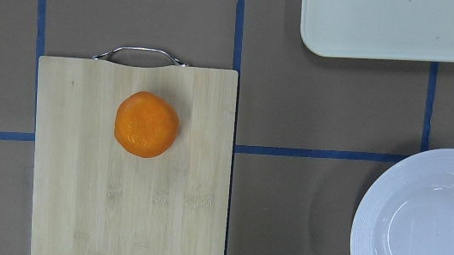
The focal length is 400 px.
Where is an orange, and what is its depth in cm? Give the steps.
Position in the image: (147, 120)
Endpoints: (118, 107), (172, 143)
Apparent size = √((172 - 118)² + (143 - 107)²) = 65 px
Physical size ≈ 7.0 cm
Depth = focal length × physical size / apparent size = 400 × 7.0 / 65 = 43.1 cm
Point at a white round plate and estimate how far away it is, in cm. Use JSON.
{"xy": [414, 236], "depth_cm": 50.3}
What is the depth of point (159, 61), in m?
0.492
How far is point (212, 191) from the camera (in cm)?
49.7
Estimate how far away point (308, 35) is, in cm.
48.4
